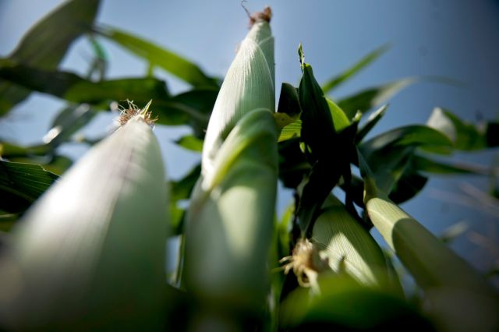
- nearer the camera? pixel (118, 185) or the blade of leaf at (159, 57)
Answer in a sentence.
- The nearer one is pixel (118, 185).
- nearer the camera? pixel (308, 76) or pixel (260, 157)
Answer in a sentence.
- The nearer one is pixel (260, 157).
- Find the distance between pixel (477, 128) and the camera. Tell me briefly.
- Somewhere near 0.668 meters.
